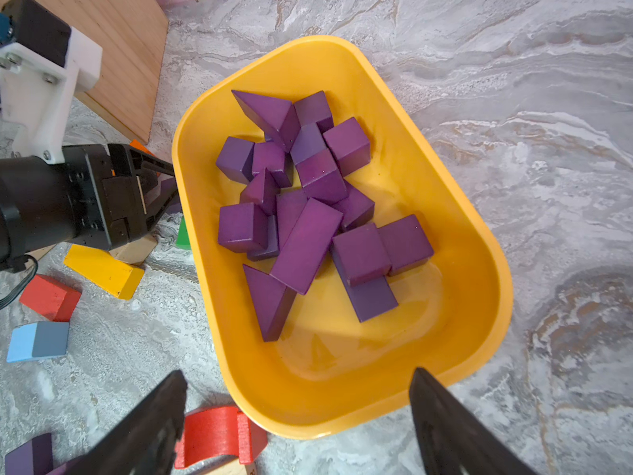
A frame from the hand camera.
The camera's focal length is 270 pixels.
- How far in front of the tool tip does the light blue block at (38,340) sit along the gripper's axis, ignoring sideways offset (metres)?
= 0.113
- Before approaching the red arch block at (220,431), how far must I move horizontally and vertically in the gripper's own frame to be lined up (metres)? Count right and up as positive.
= -0.054, -0.119
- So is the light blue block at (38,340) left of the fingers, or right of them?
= left
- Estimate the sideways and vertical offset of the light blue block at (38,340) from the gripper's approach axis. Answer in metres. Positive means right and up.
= -0.235, -0.103
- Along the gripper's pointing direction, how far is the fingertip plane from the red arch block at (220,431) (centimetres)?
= 5.1
